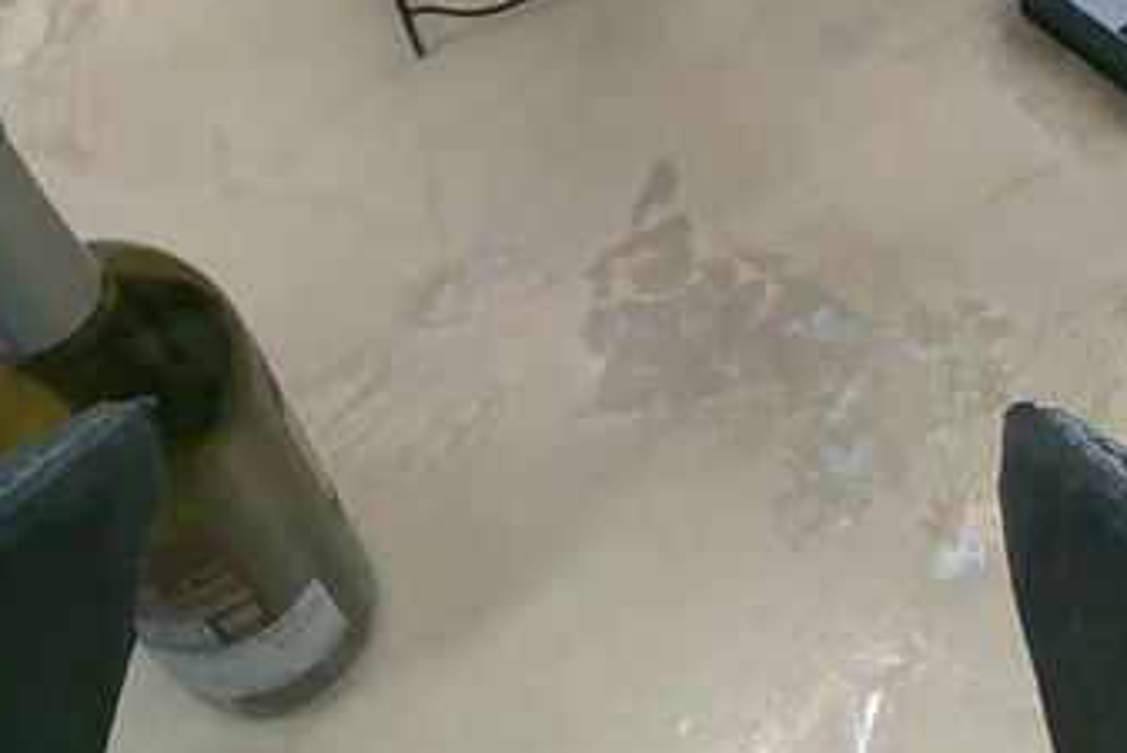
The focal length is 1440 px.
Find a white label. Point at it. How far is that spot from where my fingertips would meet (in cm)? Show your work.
Where the fingertips would meet: at (576, 427), depth ≈ 14.8 cm
White label: at (232, 671), depth ≈ 42.5 cm
Forward = object depth - fingertip depth = 42.5 - 14.8 = 27.7 cm
Right of the fingertips ≈ -11.7 cm
Down from the fingertips ≈ 11.8 cm
Total distance = √(forward² + right² + down²) = √(27.7² + (-11.7)² + 11.8²) = 32.3 cm
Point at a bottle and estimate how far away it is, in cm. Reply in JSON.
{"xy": [95, 319], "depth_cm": 31.8}
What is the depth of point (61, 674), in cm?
12.1
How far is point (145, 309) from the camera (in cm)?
33.0
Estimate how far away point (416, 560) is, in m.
0.511
